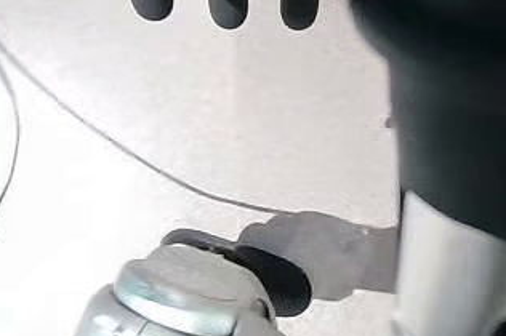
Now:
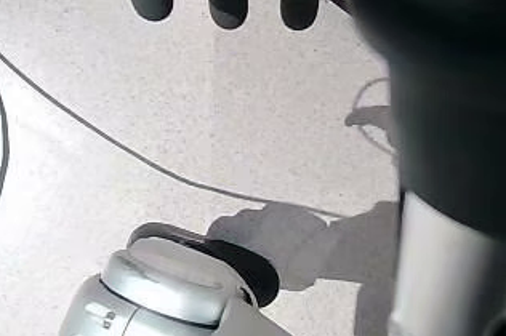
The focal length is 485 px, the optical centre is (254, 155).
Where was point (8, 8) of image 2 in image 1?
[30, 20]
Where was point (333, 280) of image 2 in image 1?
[373, 291]
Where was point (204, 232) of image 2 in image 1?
[234, 239]
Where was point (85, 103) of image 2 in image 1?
[108, 111]
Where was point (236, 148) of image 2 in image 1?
[262, 151]
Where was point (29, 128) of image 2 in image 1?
[54, 139]
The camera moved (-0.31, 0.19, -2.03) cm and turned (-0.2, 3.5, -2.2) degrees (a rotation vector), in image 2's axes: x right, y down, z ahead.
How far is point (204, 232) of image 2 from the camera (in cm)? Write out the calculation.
In image 1: (234, 239)
Lens distortion: small
Without the rotation = (234, 239) rotated by (0.2, -3.5, 2.2) degrees = (201, 236)
Disparity in y = 236 - 232 = 4 px, too small to triangulate
Depth by eye: about 61.6 cm
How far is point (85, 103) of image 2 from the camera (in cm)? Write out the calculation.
In image 1: (108, 111)
Lens distortion: small
Without the rotation = (108, 111) rotated by (0.2, -3.5, 2.2) degrees = (77, 102)
Disparity in x = 77 - 85 = -8 px, too small to triangulate
Depth by eye: about 61.6 cm
